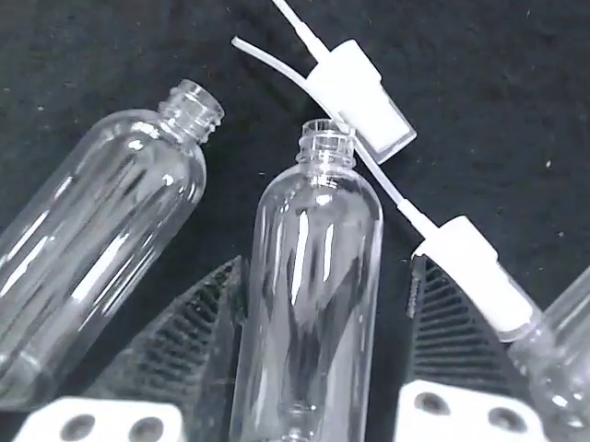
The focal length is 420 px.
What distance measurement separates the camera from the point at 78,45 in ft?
0.571

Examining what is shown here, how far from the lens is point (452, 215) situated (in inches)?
6.56

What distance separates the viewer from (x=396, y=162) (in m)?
0.169

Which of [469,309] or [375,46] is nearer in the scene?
[469,309]

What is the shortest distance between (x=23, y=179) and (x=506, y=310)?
19.3 cm

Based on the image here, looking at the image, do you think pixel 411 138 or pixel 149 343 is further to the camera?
pixel 411 138

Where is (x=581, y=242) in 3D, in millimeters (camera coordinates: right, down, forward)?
(117, 10, 168)

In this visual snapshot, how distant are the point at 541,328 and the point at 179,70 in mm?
169

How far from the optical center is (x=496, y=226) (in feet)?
0.547

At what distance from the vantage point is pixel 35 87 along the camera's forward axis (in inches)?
6.81

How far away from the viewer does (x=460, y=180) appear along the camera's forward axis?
0.549 ft

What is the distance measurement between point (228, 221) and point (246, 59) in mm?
67

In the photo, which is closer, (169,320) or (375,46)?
(169,320)

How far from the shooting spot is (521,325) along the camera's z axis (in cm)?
15.0

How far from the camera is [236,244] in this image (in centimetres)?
16.8

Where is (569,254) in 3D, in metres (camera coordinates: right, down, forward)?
(0.111, 0.015, 0.168)

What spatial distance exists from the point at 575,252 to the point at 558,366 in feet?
0.156
